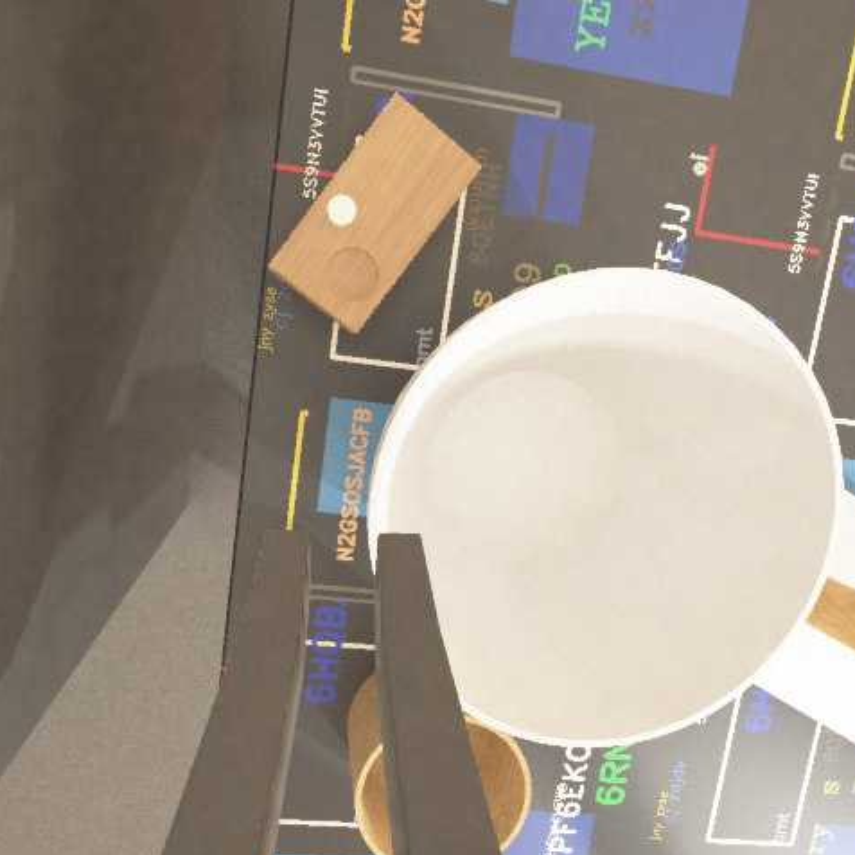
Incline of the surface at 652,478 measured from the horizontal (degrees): 56
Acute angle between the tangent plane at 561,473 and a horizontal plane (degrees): 0
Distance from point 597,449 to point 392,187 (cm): 18
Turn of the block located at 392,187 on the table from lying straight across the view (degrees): 52
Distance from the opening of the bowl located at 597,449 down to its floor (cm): 10
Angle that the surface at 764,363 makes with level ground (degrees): 83
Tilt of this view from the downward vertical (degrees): 13
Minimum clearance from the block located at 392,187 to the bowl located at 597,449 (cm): 4
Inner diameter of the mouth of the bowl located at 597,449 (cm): 19
